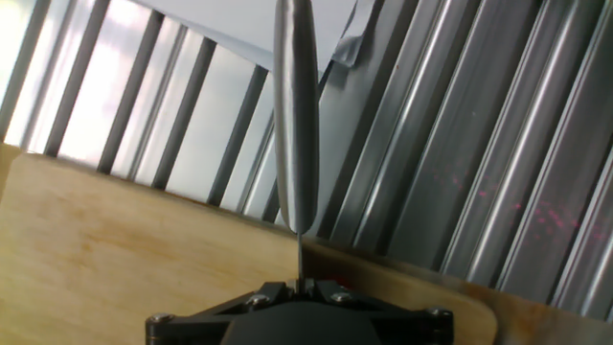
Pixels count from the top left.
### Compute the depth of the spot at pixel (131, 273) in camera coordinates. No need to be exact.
The spot at pixel (131, 273) sits about 28 cm away.

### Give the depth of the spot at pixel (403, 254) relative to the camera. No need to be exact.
29 cm.

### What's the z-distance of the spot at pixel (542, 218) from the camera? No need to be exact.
It's about 29 cm away.

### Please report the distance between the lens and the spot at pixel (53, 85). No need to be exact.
30 cm or so.

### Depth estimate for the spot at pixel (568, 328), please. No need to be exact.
Estimated at 29 cm.

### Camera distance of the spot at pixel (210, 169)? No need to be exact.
About 30 cm from the camera.

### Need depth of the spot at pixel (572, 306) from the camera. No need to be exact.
Roughly 29 cm.

